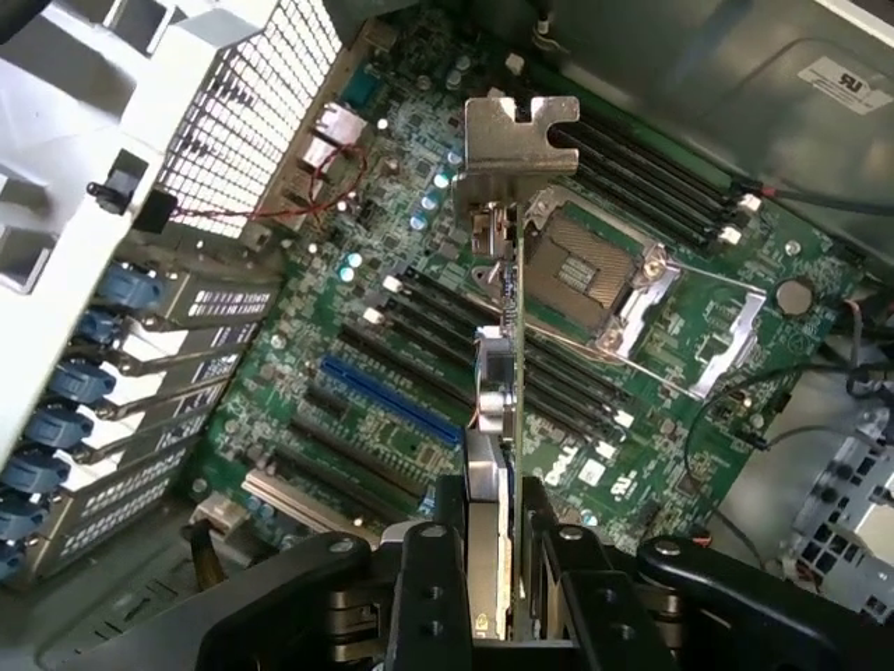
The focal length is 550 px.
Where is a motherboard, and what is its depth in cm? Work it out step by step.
Position in the image: (675, 283)
Edge pixels: (271, 222), (727, 490)
Size in the image = √((727 - 271)² + (490 - 222)²) = 529 px
Actual size ≈ 30.2 cm
Depth = focal length · actual size / size in the image = 550 · 30.2 / 529 = 31.4 cm
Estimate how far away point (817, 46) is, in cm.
18.8
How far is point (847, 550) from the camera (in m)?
0.296
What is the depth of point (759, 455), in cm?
32.7
